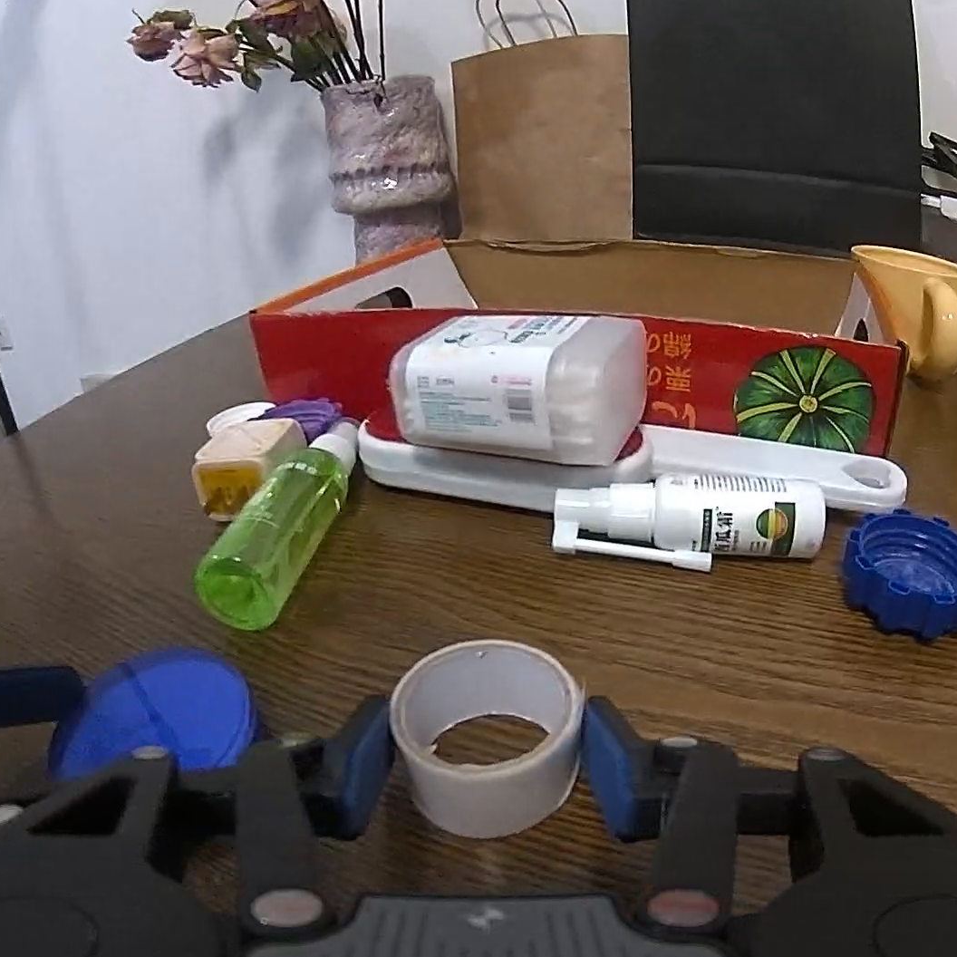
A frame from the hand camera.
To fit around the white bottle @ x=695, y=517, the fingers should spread 3.2 centimetres.
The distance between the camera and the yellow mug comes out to 35.1 centimetres.
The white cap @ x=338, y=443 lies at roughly 28.8 centimetres from the camera.
